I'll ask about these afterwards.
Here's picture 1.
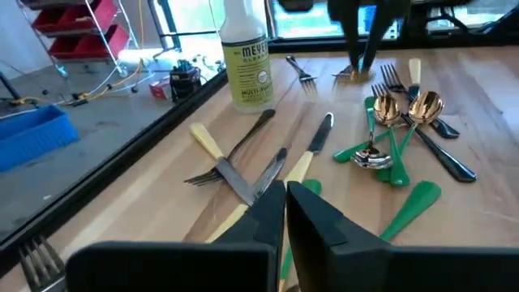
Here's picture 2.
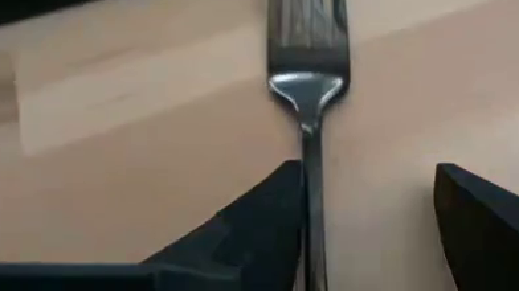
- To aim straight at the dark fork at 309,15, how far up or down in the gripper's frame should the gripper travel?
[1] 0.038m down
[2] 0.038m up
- [2]
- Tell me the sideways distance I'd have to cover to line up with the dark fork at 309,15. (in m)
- 0.014m to the left
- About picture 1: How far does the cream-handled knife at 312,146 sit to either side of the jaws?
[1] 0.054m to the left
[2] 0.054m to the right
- [2]
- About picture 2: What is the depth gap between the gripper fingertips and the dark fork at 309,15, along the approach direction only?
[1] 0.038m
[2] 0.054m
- [1]
